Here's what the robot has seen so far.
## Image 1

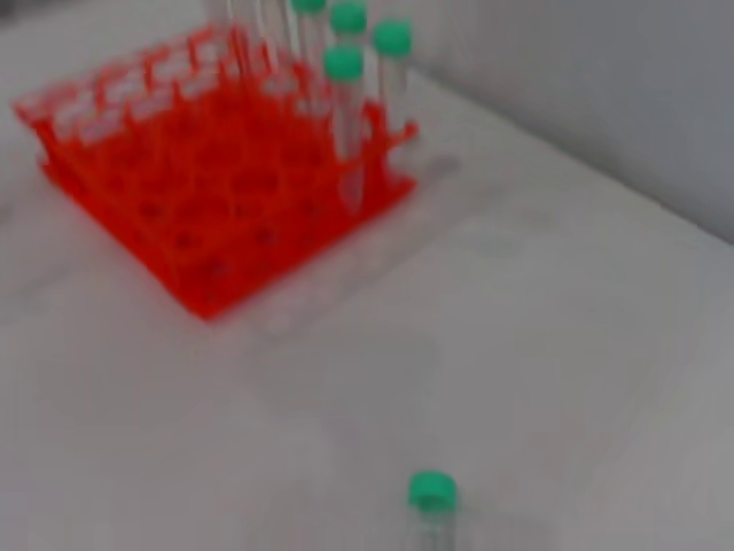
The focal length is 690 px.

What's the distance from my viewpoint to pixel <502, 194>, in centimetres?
47.8
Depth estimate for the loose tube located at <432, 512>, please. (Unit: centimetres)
32.2
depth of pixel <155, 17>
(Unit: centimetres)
62.3
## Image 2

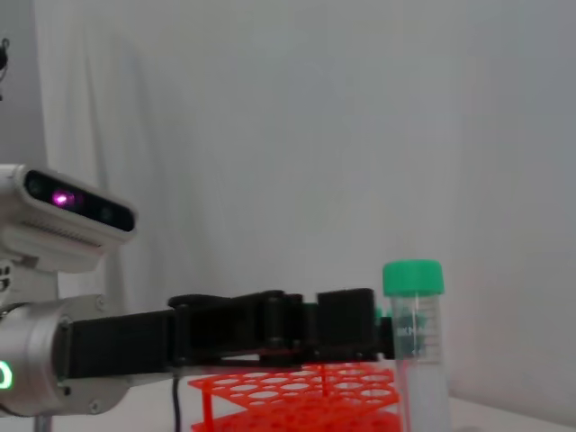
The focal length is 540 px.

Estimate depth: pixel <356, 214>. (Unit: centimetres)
73.4
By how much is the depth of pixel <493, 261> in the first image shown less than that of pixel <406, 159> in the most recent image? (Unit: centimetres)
24.1
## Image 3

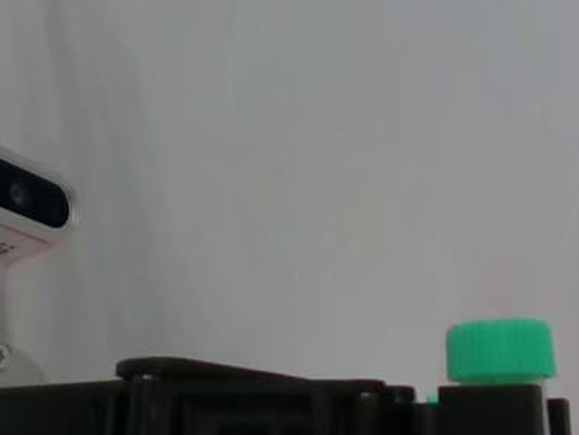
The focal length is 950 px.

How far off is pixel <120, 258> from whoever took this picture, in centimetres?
102.2
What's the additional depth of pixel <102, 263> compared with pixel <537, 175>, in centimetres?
38.8
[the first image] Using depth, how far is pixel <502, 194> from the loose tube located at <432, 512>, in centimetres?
23.6
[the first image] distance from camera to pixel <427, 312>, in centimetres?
40.4
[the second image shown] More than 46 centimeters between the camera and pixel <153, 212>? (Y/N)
Y
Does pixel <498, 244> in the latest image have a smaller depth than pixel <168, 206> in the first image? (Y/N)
N
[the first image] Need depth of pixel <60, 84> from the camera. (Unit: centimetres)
54.9
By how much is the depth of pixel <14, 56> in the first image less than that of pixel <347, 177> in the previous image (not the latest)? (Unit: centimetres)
14.9
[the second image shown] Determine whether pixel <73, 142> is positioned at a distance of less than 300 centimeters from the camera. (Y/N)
Y
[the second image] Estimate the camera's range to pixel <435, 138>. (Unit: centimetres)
64.4
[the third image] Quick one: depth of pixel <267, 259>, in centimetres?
85.4
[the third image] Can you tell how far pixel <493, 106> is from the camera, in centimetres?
68.3
